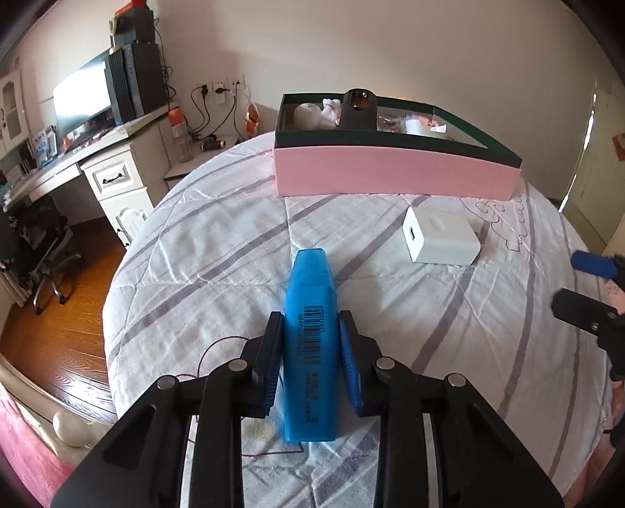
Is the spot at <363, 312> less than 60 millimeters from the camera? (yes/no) No.
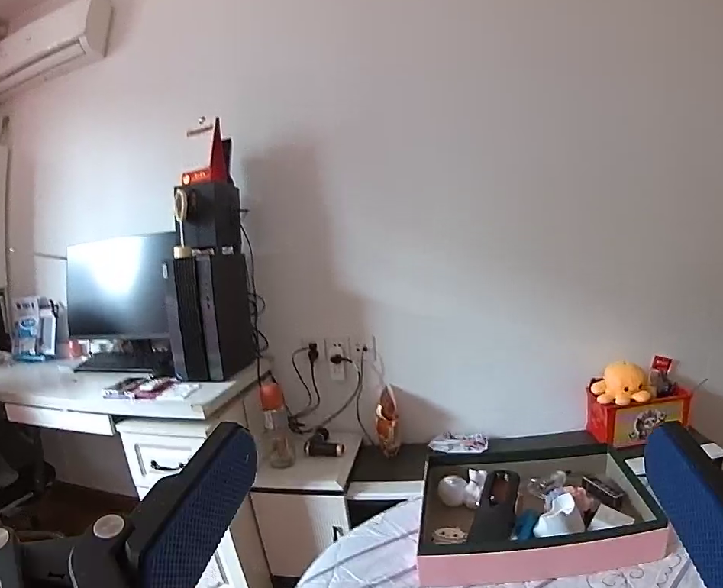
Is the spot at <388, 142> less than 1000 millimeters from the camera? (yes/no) No.
